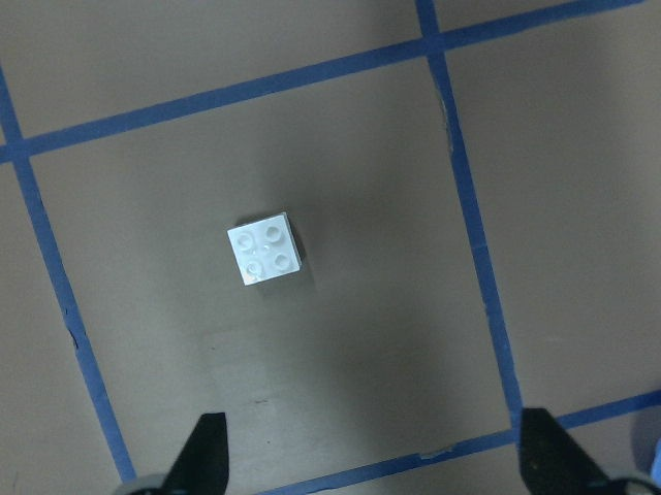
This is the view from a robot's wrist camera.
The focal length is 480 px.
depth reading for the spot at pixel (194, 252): 11.0 inches
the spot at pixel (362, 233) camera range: 11.0 inches
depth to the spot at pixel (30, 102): 10.5 inches
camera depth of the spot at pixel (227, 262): 11.0 inches
